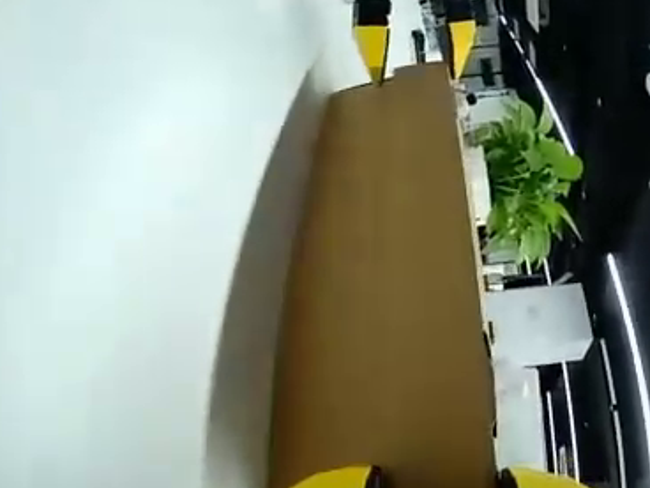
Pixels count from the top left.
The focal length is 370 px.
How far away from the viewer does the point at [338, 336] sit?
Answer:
0.149 m
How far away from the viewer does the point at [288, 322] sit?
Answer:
0.169 m
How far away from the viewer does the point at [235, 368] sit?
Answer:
0.139 m
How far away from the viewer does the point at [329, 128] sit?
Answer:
0.248 m
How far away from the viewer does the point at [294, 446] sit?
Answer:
0.133 m
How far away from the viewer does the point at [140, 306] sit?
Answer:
0.103 m
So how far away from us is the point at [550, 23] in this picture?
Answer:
4.004 m
